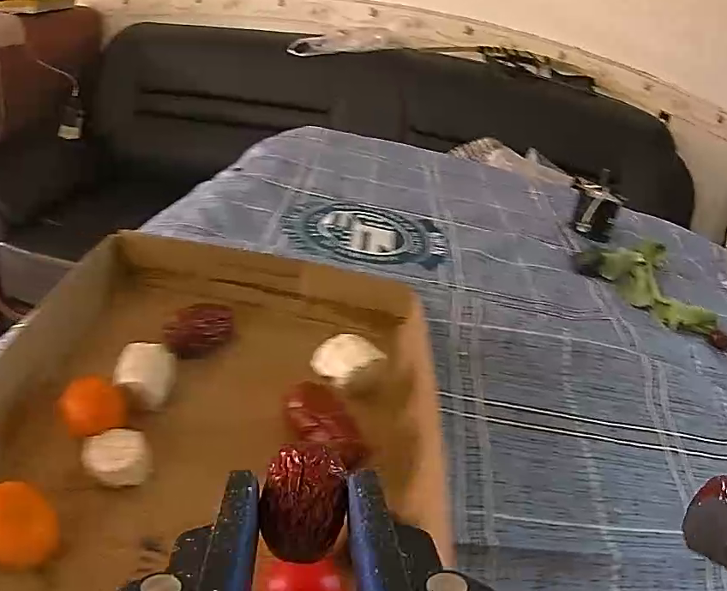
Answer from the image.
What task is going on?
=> A gripper is picking up or placing a wrinkled dark-red item at a cardboard tray of food pieces.
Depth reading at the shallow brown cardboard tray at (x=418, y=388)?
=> about 10.8 in
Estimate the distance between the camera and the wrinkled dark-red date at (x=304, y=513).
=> about 4.3 in
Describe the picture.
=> A gripper holds a wrinkled dark-red item over a cardboard tray of red, white and orange pieces, on a table with a blue-grey cloth in front of a black sofa.
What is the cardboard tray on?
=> A table covered with a blue-grey cloth.
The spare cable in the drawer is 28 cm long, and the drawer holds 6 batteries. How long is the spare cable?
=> The spare cable is 28 cm long.
